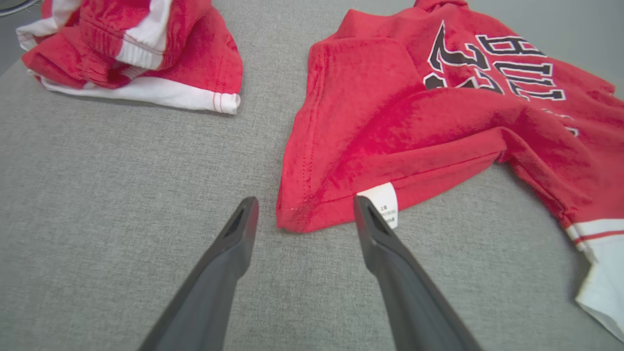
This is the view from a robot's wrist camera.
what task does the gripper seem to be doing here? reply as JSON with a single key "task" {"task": "handling or folding clothes"}
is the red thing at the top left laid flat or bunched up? bunched up
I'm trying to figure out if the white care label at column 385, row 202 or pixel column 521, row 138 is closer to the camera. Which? the white care label at column 385, row 202
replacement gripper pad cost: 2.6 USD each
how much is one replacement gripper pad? 2.6 USD
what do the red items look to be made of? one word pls fabric
